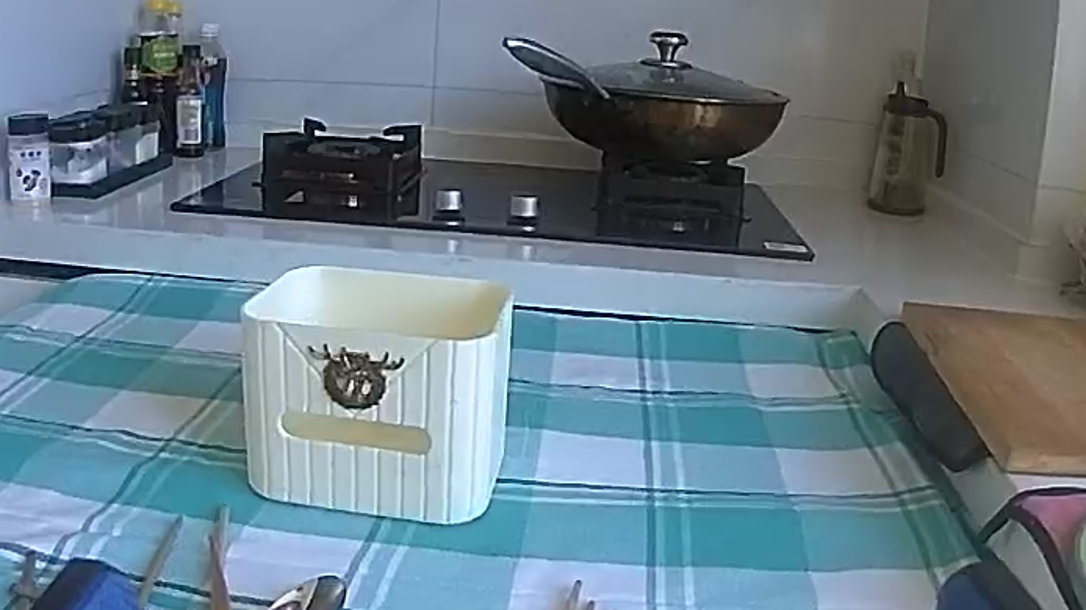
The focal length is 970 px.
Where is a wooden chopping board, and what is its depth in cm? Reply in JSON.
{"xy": [1058, 394], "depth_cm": 62.7}
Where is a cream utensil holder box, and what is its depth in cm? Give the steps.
Location: (371, 373)
Edge pixels: (243, 383), (506, 405)
Apparent span = √((506 − 243)² + (405 − 383)²) = 264 px
Physical span ≈ 16.3 cm
Distance = focal length × physical span ÷ apparent span = 970 × 16.3 ÷ 264 = 59.9 cm
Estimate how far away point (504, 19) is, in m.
1.467
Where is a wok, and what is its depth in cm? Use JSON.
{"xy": [667, 111], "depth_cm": 109.2}
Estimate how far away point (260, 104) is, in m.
1.525
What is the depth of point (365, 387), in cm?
56.3
